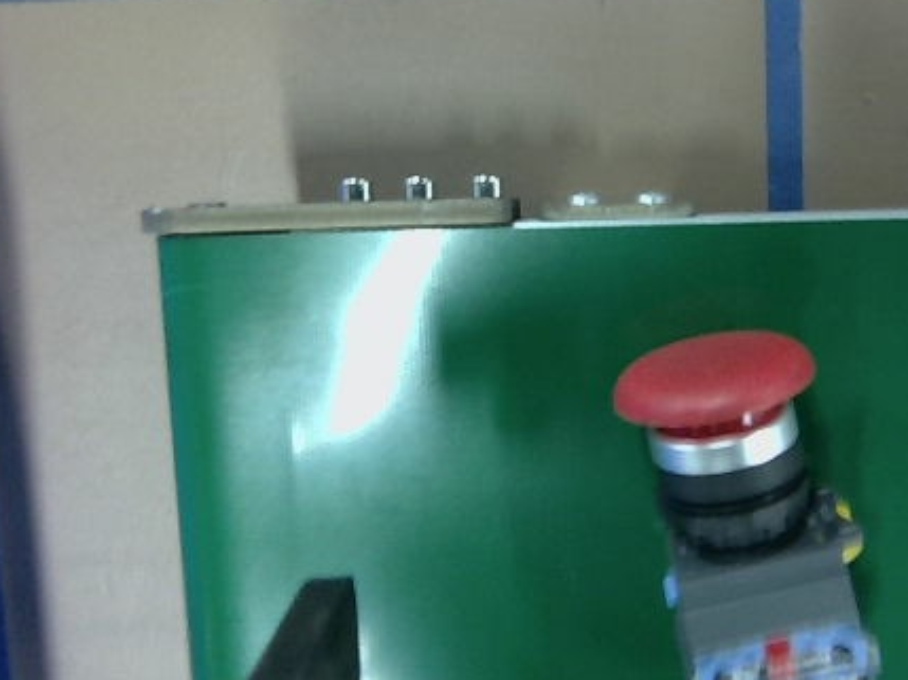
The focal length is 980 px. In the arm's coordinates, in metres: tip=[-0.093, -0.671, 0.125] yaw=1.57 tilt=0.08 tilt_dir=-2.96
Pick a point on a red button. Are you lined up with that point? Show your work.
Red button: pixel (714, 384)
Where the gripper would land: (652, 500)
Gap right in the image ≈ 0.012 m
Gap up in the image ≈ 0.027 m
Image right, in the arm's axes = (cos(yaw), sin(yaw)) = (cos(1.57), sin(1.57)) = (0.001, 1.000)
Image up, in the arm's axes = (-sin(yaw), cos(yaw)) = (-1.000, 0.001)
Move = gap right × image right + gap up × image up = 0.012 × (0.001, 1.000) + 0.027 × (-1.000, 0.001) = (-0.027, 0.012) m
Target = tip + move = (-0.093, -0.671) + (-0.027, 0.012) = (-0.120, -0.659) m
Distance to move = √((-0.027)² + 0.012²) = 0.030 m
Lined up (within 0.02 m)? 0.030 ≥ 0.02, so no
